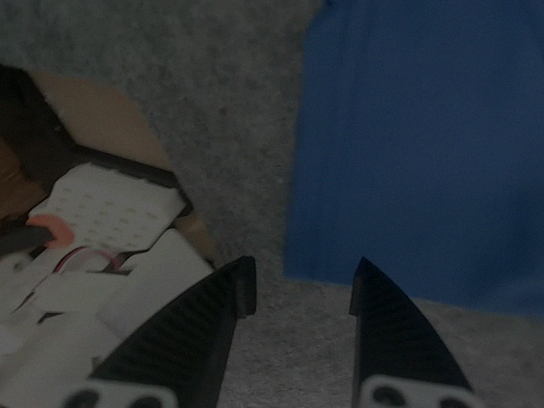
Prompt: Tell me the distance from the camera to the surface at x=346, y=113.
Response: 13.2 centimeters.

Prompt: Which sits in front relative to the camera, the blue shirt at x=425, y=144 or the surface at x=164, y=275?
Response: The blue shirt at x=425, y=144.

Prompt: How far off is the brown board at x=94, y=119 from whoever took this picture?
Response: 17.1 centimeters.

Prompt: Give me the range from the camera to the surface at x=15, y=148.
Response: 19.1 centimeters.

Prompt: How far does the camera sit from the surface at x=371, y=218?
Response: 15.2 centimeters.

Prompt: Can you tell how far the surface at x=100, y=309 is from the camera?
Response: 14.9 centimeters.

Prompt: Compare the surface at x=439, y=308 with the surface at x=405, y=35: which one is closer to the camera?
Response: The surface at x=405, y=35.

